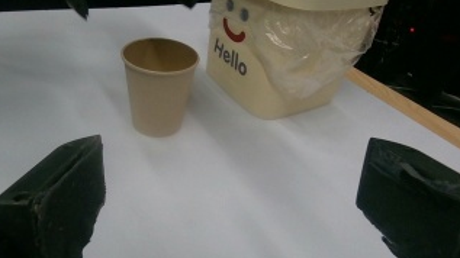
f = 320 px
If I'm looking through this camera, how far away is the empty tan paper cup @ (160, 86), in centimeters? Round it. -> 28 centimeters
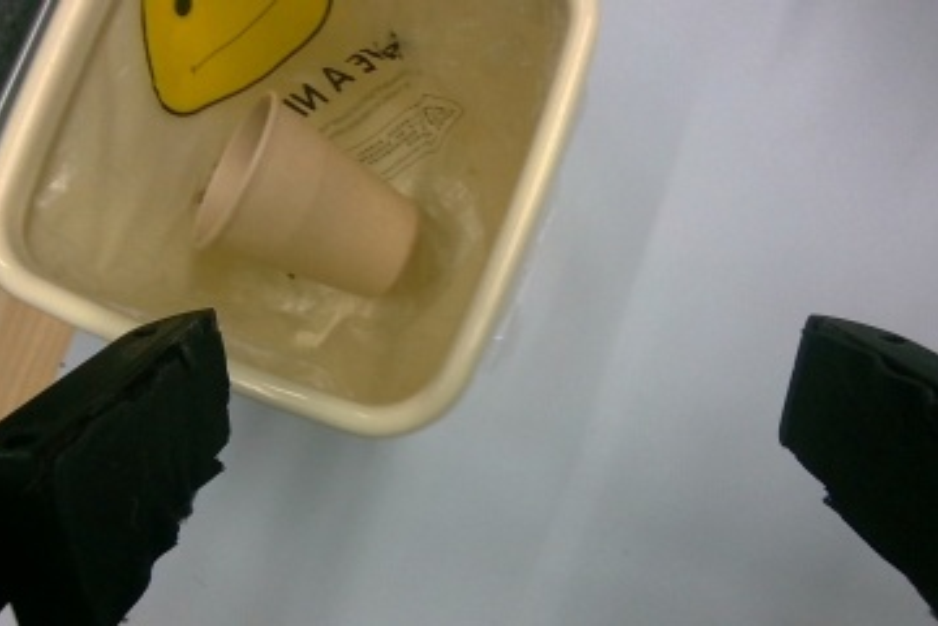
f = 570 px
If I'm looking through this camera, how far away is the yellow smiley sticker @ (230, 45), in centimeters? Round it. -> 23 centimeters
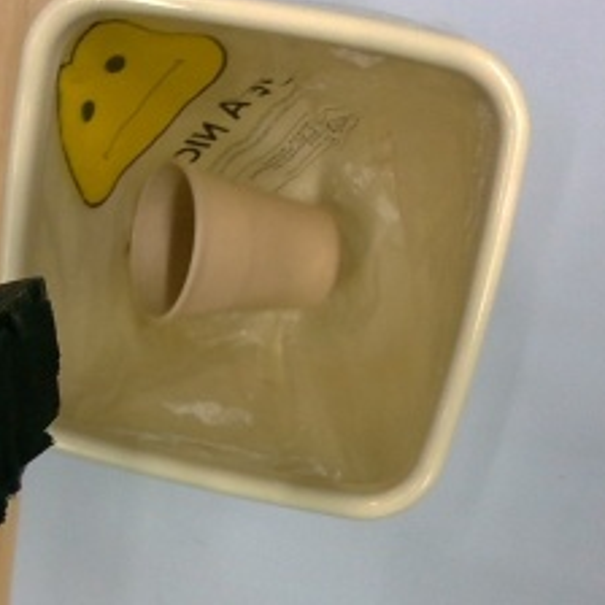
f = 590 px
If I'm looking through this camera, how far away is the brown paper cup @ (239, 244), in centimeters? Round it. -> 24 centimeters
